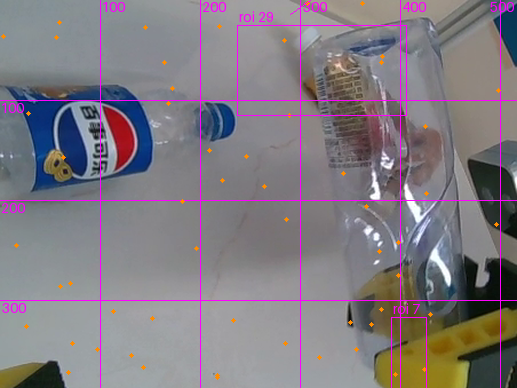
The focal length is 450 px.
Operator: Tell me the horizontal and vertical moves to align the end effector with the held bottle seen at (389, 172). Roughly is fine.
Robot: 5 cm right, 1 cm up.
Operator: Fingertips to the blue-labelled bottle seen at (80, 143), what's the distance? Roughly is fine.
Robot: 22 cm.
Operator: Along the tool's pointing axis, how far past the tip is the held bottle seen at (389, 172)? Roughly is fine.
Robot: 11 cm.
